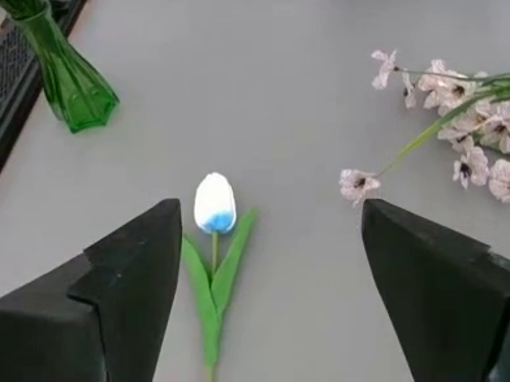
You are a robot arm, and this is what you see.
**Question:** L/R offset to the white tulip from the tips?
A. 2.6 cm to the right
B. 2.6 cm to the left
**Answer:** B

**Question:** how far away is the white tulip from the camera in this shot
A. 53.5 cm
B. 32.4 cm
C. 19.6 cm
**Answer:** B

